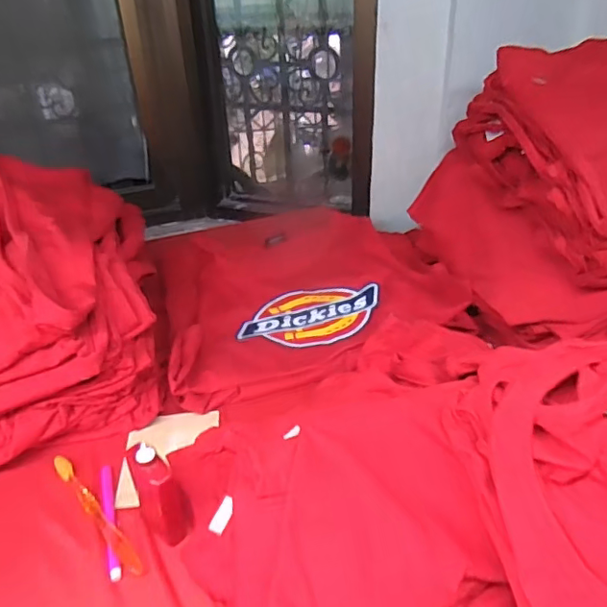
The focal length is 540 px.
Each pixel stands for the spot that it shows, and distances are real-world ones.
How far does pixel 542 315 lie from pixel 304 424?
0.334 m

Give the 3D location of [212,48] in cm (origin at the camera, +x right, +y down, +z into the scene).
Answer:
(-19.8, -55.7, 118.6)

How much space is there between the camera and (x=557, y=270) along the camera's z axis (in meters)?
0.681

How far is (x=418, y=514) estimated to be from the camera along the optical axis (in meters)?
0.458

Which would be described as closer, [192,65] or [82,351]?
[82,351]

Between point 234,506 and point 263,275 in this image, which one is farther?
point 263,275

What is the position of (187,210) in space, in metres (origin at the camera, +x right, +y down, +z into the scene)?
(-0.288, -0.231, 1.354)

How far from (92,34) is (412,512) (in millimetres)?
1240

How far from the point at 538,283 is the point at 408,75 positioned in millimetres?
502

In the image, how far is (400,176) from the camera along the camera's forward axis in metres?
1.086

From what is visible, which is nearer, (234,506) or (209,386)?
(234,506)

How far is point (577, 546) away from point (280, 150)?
4.057ft

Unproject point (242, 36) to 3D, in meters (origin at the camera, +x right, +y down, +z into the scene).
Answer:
(-0.149, -0.651, 1.327)

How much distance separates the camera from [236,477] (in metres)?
0.501

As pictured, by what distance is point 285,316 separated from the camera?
2.726 ft

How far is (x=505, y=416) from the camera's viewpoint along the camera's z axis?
460 millimetres

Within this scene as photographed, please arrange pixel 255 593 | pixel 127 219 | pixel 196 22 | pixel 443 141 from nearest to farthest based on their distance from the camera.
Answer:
pixel 255 593, pixel 127 219, pixel 443 141, pixel 196 22

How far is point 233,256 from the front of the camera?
0.924 metres

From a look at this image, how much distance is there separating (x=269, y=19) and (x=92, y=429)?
1.059 m

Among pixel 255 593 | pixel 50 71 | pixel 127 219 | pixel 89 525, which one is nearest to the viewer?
pixel 255 593

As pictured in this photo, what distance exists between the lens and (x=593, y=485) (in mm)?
401

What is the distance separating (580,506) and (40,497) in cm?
51.9

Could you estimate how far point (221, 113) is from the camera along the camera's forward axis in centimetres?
126.4
